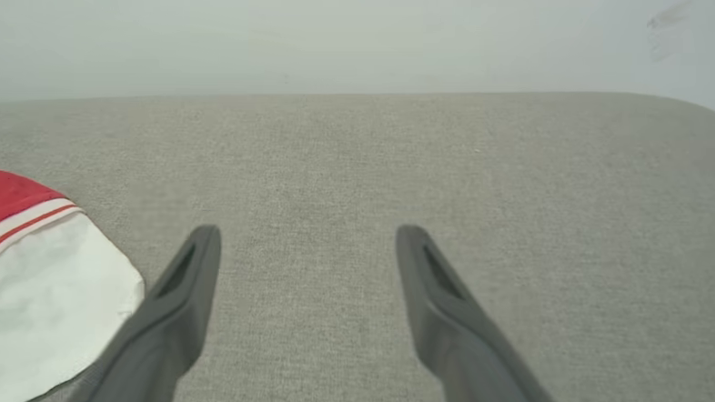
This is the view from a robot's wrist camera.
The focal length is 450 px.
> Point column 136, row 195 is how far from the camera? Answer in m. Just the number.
0.32
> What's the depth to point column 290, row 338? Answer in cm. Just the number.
24
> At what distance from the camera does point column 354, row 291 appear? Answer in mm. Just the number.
261
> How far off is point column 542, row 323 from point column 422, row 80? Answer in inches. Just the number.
18
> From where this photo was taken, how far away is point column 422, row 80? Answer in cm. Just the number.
63
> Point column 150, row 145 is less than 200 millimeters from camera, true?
no
